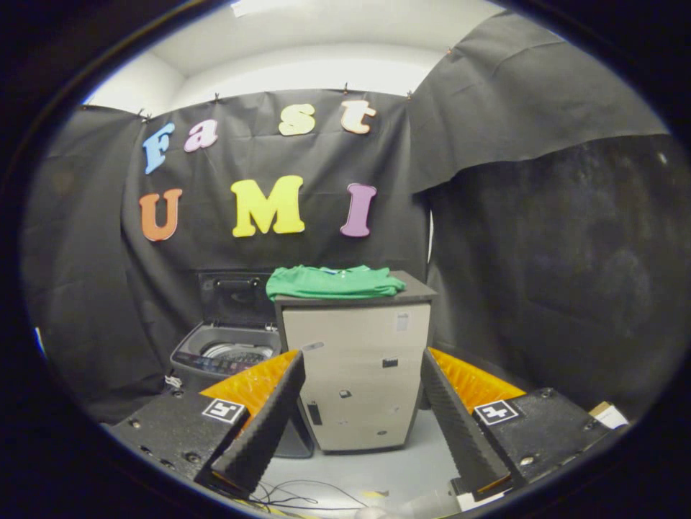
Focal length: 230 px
Find the depth of the point at <217, 311>. -> That's 821 millimeters.
What's the range from the camera to the point at <183, 234>? -> Its depth is about 989 millimeters.
What's the camera depth reading for the point at <237, 393>? -> 81 millimeters.
please estimate depth for the point at <441, 327> -> Somewhere near 1059 millimeters.
How far is the point at <419, 149> away from the point at <237, 393>? -> I get 1190 millimeters.
